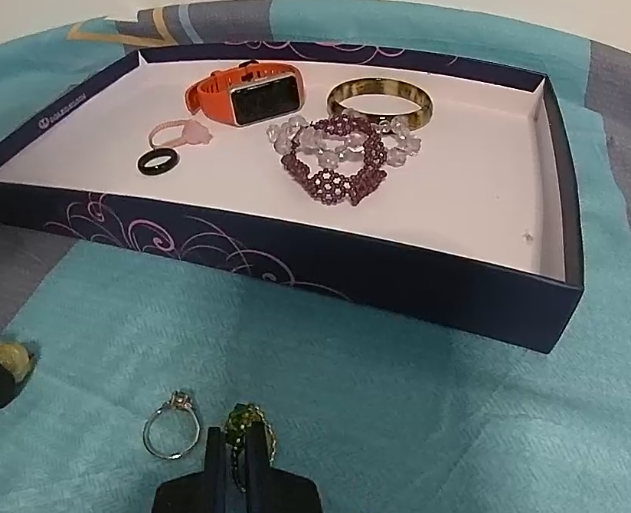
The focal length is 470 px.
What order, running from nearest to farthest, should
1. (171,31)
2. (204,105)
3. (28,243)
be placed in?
(28,243) → (204,105) → (171,31)

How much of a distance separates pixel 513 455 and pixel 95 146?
0.921ft

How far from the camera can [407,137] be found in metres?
0.23

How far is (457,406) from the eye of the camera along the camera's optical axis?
0.13 meters

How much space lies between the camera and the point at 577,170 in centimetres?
22.5

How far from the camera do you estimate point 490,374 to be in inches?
5.49

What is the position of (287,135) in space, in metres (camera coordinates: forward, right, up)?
(0.247, -0.013, 0.065)

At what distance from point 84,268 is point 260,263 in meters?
0.08

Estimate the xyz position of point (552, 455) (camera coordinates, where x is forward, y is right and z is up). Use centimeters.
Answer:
(11.7, 7.3, -5.5)

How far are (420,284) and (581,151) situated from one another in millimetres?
170

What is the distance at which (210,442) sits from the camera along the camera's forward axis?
0.10m

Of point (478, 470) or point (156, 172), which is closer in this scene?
point (478, 470)

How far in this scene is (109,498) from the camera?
11.3cm

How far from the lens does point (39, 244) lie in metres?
0.20

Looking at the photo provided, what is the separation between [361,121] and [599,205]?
127 mm

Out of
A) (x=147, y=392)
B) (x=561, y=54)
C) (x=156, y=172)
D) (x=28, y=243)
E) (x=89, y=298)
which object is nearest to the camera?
(x=147, y=392)

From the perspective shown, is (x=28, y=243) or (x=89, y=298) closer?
(x=89, y=298)

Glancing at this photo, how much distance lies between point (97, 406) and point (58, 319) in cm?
5.0

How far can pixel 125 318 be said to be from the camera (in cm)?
16.5

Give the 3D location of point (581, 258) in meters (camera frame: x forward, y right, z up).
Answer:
(0.133, 0.086, 0.003)

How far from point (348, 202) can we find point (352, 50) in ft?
0.45

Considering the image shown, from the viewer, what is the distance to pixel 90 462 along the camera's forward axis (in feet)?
0.40

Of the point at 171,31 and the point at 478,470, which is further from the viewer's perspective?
the point at 171,31
